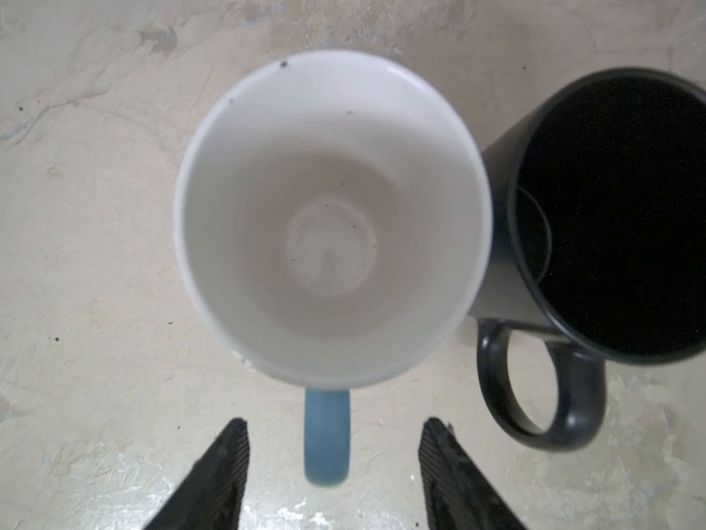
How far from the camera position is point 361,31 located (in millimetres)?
193

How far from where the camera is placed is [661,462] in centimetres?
20.1

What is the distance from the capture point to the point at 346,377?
0.084 meters

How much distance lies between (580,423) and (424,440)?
0.059m

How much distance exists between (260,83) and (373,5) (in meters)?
0.154

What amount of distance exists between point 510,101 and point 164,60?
20.6 cm

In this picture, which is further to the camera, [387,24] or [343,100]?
[387,24]

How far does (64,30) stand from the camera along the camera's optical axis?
0.178 meters

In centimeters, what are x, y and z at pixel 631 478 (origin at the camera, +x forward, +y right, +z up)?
(19.9, 15.7, -11.3)

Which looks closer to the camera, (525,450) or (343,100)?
(343,100)

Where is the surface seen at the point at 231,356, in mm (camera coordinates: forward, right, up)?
(182, -69, -48)

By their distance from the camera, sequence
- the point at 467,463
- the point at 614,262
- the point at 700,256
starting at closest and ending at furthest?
the point at 467,463 → the point at 700,256 → the point at 614,262

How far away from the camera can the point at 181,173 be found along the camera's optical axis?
0.082 metres

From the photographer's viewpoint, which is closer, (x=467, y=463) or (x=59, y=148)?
(x=467, y=463)

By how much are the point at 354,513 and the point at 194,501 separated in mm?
151

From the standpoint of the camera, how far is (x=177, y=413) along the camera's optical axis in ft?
0.586

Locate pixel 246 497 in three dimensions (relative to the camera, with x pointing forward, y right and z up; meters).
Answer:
(0.181, -0.059, -0.119)

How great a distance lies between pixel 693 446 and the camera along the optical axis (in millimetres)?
203

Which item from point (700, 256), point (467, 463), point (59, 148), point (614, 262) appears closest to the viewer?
point (467, 463)

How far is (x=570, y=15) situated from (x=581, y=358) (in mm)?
202

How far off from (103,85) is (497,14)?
0.780 feet

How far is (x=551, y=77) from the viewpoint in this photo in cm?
20.2

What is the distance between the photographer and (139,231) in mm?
179
